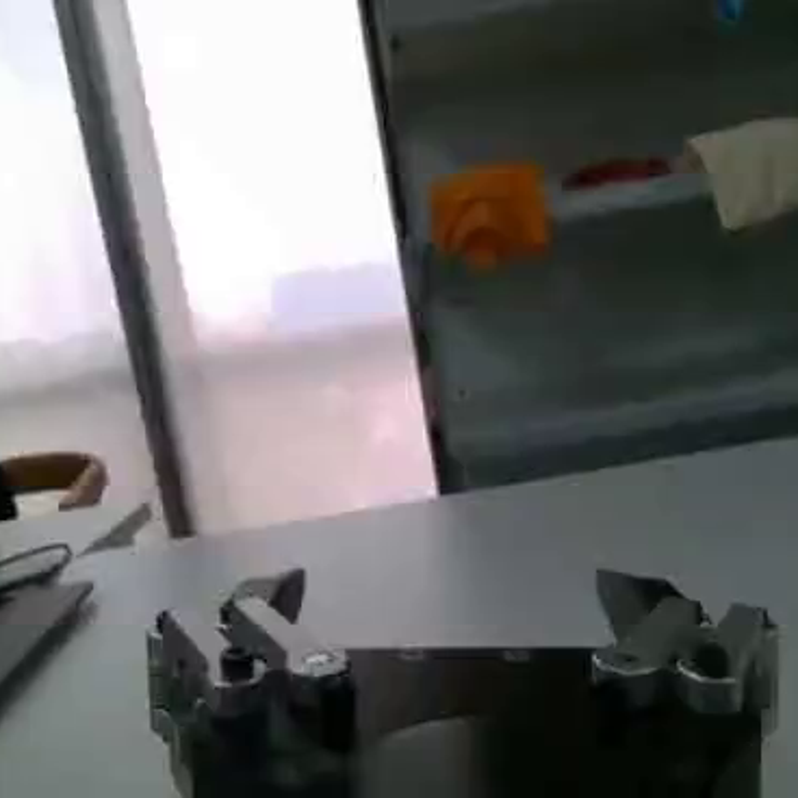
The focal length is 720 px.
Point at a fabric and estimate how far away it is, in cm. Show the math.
Pixel: (764, 159)
Edge pixels: (753, 121), (775, 214)
Apparent size = sqrt((775 - 753)^2 + (214 - 121)^2) = 96 px
Actual size: about 15.2 cm
Distance from the camera = focal length * actual size / apparent size = 720 * 15.2 / 96 = 114.0 cm
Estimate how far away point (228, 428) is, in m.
1.824
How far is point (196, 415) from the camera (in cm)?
182.2
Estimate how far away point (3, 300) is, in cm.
181.1
